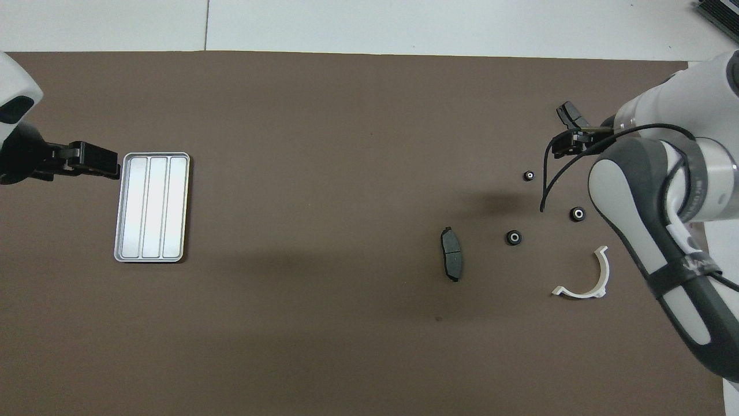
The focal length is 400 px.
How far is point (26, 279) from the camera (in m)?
0.85
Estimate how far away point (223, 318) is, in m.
0.85
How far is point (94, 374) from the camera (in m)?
0.82
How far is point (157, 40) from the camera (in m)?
0.94
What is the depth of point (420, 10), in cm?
95.4
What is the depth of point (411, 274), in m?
0.86
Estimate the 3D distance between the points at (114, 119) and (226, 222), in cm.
35.3
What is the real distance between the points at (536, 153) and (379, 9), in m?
0.51
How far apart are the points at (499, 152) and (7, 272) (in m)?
1.11
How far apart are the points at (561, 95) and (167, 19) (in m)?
0.95
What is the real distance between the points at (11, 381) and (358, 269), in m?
0.75
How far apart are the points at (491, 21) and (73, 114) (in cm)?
100.1
